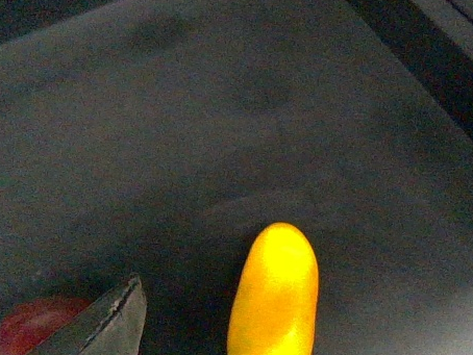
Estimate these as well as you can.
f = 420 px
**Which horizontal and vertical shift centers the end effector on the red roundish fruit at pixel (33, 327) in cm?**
Shift 16.0 cm left and 13.6 cm down.

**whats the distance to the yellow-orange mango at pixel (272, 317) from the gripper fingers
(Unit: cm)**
It's 16.5 cm.

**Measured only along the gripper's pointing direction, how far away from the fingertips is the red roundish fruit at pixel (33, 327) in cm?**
Still 10.6 cm.

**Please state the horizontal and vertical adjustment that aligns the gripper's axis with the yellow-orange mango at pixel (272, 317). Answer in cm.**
Go 0.8 cm left and 12.5 cm down.

